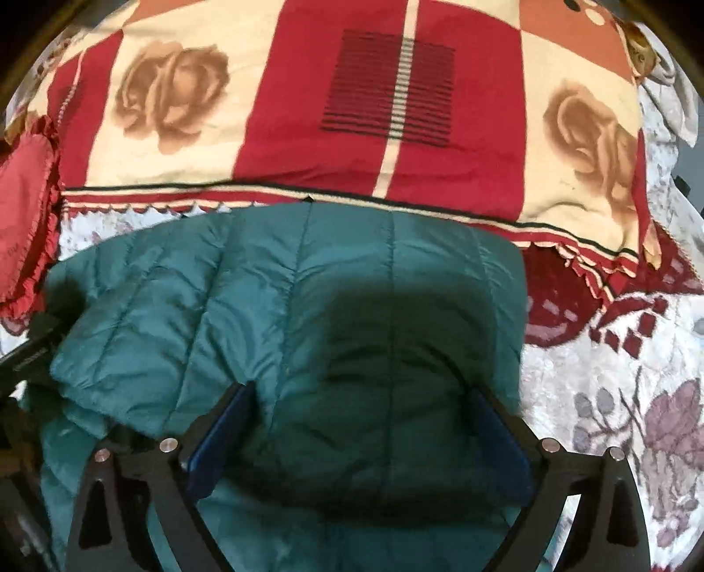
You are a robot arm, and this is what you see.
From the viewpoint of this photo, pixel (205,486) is 6.2 centimetres away.
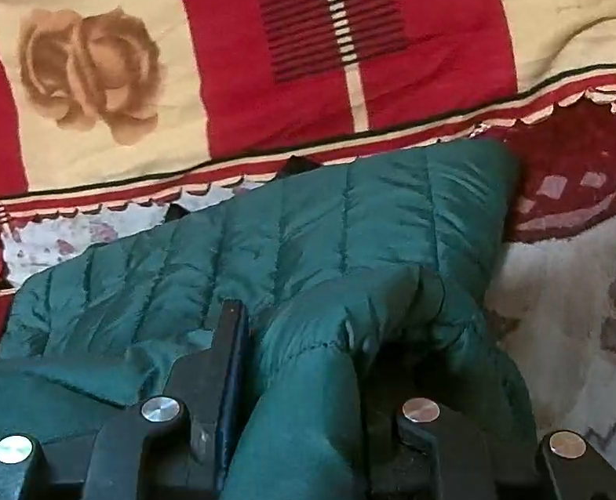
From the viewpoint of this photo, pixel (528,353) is 25.2 centimetres away.
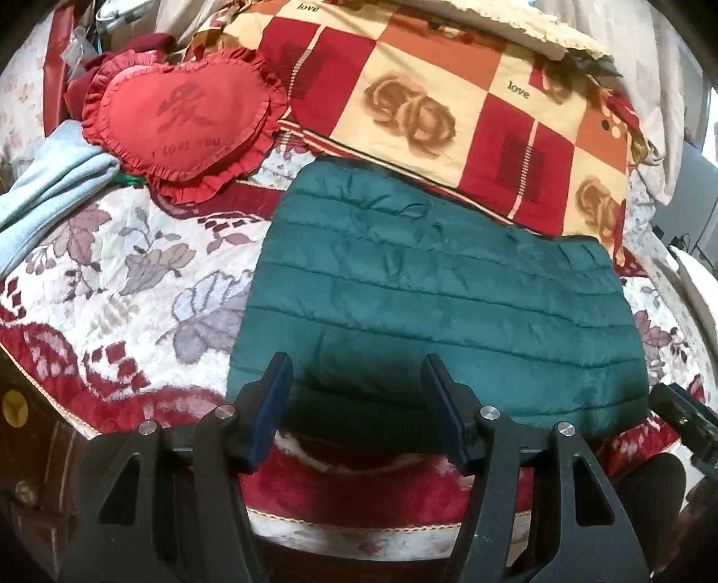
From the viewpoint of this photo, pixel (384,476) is 18.7 centimetres away.
